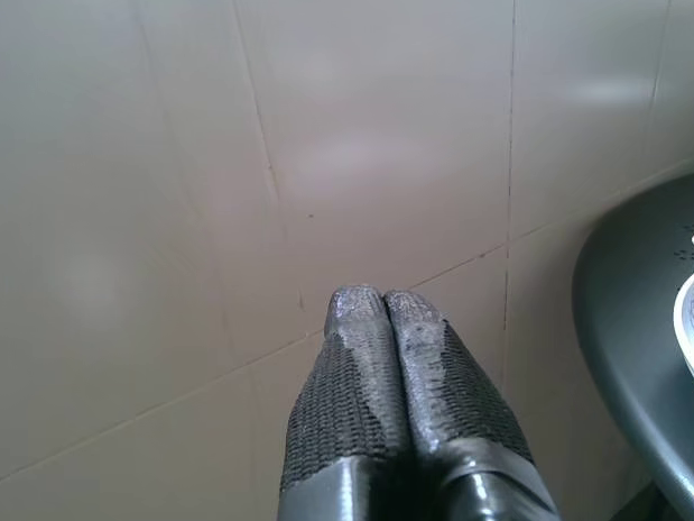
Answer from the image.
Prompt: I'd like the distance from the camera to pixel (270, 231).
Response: About 263 millimeters.

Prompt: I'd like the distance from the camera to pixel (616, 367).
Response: About 266 millimeters.

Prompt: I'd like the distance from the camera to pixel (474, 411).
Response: About 60 millimeters.

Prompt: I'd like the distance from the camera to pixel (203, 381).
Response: About 281 millimeters.

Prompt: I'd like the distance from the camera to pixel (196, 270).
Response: About 250 millimeters.

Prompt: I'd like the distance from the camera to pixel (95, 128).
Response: About 200 millimeters.

